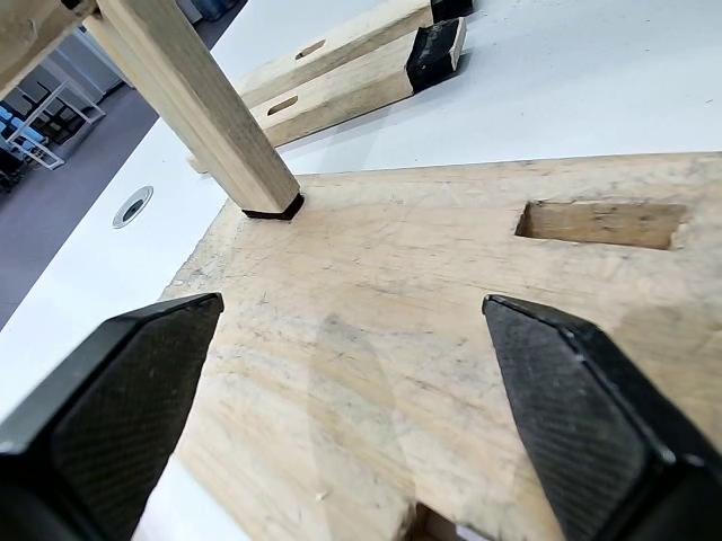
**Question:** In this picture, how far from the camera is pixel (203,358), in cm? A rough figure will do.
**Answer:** about 9 centimeters

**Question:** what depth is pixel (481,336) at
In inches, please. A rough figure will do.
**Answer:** about 4 inches

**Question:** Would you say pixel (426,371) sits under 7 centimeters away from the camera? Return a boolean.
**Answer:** false

